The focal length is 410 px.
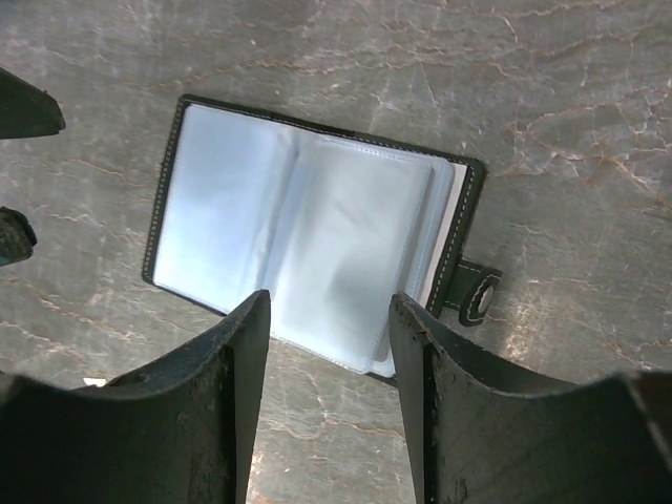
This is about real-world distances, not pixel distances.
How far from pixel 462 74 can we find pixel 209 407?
6.34 inches

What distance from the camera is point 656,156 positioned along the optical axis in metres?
0.151

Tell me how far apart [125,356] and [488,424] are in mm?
236

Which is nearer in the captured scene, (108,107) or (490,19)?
(490,19)

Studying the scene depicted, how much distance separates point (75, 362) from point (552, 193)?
0.919 feet

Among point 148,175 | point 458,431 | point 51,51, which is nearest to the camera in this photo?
point 458,431

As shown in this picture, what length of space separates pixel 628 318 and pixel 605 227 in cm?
3.6

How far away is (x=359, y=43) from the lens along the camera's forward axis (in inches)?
7.31

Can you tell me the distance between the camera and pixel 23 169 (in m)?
0.261

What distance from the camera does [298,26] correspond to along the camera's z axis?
195 millimetres

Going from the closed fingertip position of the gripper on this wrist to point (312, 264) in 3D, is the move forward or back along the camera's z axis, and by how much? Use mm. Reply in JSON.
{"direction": "forward", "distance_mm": 38}

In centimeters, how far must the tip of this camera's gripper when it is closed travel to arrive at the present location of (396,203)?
5.4

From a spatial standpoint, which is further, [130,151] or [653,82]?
[130,151]

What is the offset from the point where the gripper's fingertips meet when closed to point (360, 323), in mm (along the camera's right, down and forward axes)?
(14, 13, 31)

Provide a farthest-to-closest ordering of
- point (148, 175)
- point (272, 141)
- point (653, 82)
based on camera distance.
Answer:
point (148, 175) > point (272, 141) > point (653, 82)

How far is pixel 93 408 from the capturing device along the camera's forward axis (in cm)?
4.2

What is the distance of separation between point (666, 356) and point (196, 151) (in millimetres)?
220

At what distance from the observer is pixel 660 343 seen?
0.153 meters

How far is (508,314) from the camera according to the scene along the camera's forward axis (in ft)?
0.557

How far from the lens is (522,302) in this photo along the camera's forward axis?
0.168 metres

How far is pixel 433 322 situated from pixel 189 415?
69mm

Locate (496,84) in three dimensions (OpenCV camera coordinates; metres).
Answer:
(0.066, -0.069, 0.168)

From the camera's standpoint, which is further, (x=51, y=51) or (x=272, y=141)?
(x=51, y=51)

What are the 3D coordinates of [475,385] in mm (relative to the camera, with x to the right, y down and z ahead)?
(23, 22, 67)

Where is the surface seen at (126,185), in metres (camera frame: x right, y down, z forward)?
(-0.119, -0.039, 0.233)

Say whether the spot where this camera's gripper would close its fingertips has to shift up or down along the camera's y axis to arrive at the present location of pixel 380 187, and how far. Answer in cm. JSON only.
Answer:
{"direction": "up", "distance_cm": 4.6}

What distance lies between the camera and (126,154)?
0.233 meters
